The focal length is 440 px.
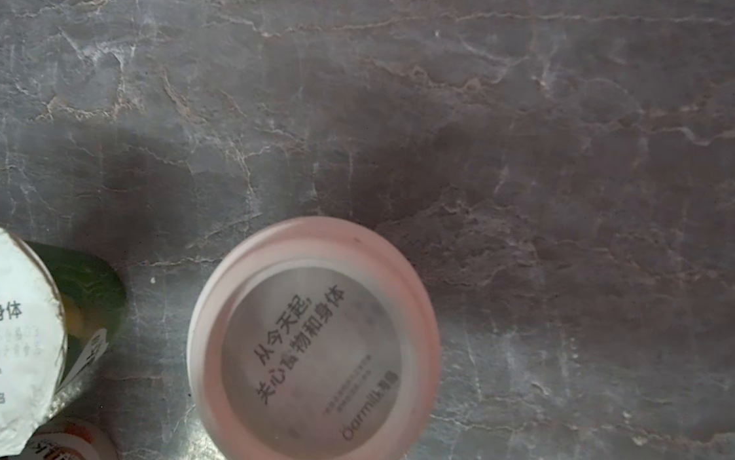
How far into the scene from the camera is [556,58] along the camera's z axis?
20.3cm

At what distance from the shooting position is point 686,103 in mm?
207

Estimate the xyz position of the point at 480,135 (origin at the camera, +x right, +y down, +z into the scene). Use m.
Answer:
(0.045, -0.036, 0.199)

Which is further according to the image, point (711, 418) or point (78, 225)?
point (711, 418)

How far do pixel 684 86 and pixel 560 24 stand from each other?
54mm

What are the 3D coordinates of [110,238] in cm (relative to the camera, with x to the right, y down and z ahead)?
(-11.7, 0.4, 18.3)

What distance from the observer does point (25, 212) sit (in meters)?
0.180

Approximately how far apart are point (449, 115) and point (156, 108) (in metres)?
0.128

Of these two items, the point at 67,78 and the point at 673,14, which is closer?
the point at 67,78

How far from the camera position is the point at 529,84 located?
0.201 metres

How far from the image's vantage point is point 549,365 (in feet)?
0.655

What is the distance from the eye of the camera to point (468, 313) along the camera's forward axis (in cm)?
19.7

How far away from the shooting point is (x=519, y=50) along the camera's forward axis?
20.1 cm

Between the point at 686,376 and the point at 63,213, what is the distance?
0.275 m

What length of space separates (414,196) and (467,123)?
36 mm

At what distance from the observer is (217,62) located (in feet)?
0.622

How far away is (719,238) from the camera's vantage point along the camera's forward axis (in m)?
0.207

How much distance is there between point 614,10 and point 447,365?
152 mm

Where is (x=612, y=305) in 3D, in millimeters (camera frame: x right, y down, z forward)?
(98, 30, 203)

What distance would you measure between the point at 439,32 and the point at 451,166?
0.174ft

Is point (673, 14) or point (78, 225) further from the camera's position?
point (673, 14)
